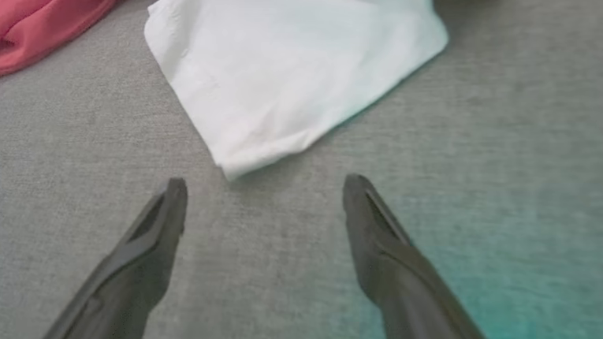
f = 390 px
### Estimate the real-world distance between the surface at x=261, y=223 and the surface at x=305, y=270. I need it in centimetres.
About 2.0 cm.

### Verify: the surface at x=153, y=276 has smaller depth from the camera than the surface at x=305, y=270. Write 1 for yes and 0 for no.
1

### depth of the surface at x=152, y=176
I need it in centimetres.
About 13.8 cm.

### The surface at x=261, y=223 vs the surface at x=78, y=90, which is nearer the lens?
The surface at x=261, y=223.

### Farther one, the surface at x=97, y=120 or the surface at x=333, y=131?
The surface at x=97, y=120.

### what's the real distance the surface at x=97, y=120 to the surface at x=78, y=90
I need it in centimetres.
About 3.2 cm.

